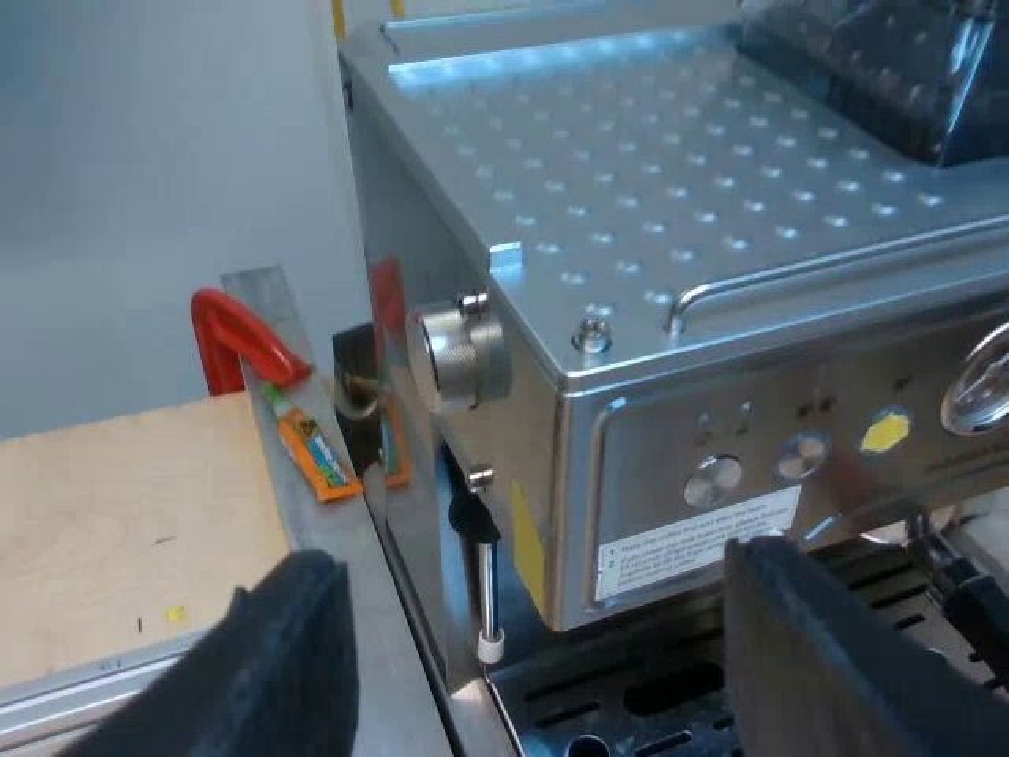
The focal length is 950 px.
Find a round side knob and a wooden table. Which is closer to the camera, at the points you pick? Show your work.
Round side knob: at (457, 355), depth ~ 30.6 cm
Wooden table: at (126, 521), depth ~ 63.2 cm
Compare the depths: 30.6 < 63.2
Closer: round side knob
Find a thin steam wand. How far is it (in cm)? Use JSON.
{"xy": [486, 576], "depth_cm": 42.6}
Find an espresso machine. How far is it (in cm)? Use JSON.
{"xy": [694, 300], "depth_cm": 24.7}
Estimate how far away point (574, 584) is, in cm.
28.5
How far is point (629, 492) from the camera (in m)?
0.267
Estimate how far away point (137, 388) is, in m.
1.303
